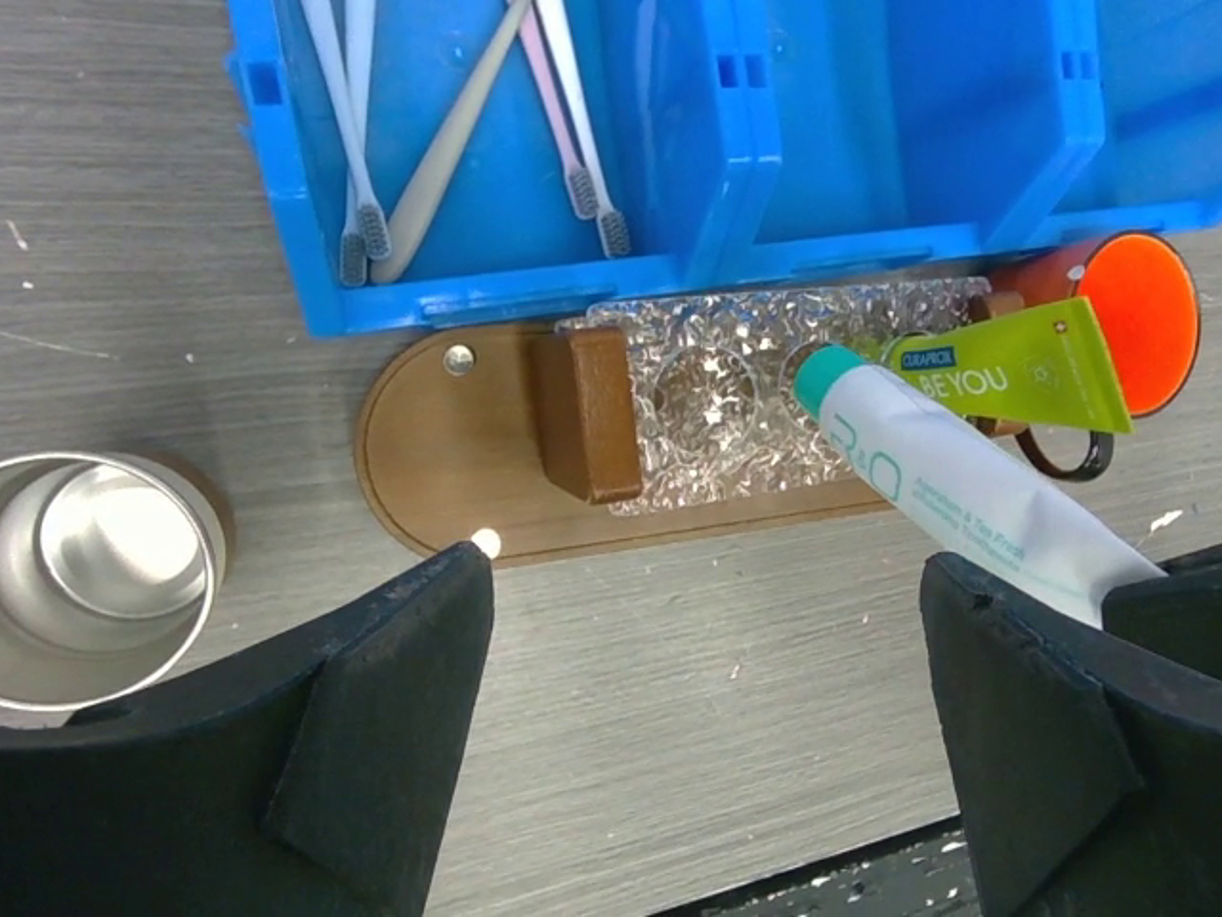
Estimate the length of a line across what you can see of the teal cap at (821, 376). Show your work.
Actual span ~ 2.4 cm
Opposite edges: (800, 402), (846, 348)
Apparent span = sqrt((846 - 800)**2 + (402 - 348)**2) = 71 px
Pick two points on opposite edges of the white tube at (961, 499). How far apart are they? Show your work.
Actual span ~ 3.1 cm
Opposite edges: (935, 538), (998, 447)
Apparent span = sqrt((998 - 935)**2 + (538 - 447)**2) = 111 px
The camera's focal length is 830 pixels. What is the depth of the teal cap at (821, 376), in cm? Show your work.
Depth = focal length * actual span / apparent span = 830 * 2.4 / 71 = 28.1 cm
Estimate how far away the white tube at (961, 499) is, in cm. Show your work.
Depth = focal length * actual span / apparent span = 830 * 3.1 / 111 = 23.2 cm
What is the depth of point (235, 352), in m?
0.324
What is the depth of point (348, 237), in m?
0.323
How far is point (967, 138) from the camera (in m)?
0.385
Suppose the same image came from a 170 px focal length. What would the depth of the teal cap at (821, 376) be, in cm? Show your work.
Depth = focal length * actual span / apparent span = 170 * 2.4 / 71 = 5.7 cm
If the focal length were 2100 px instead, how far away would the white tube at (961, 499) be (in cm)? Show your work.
Depth = focal length * actual span / apparent span = 2100 * 3.1 / 111 = 58.6 cm
